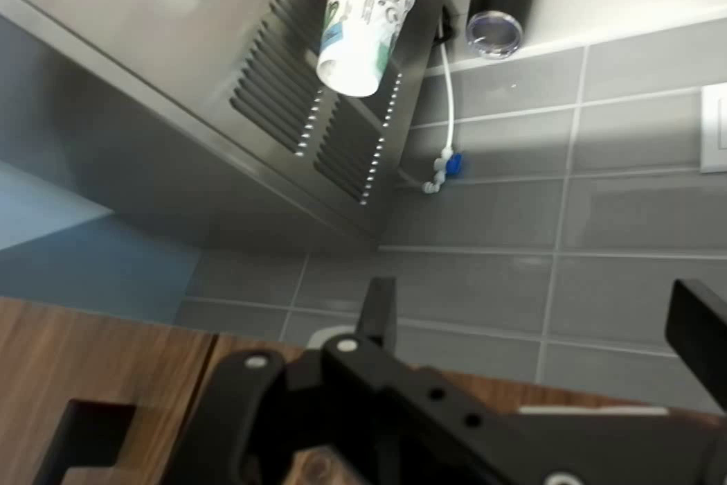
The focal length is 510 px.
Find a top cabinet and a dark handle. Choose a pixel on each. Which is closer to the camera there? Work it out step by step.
Top cabinet: pixel (140, 363), depth ≈ 32.4 cm
Dark handle: pixel (92, 425), depth ≈ 29.0 cm
Compare the depths: 29.0 < 32.4
Answer: dark handle
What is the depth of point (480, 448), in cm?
7.6
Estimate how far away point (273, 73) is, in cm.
52.0
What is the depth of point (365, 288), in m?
0.762
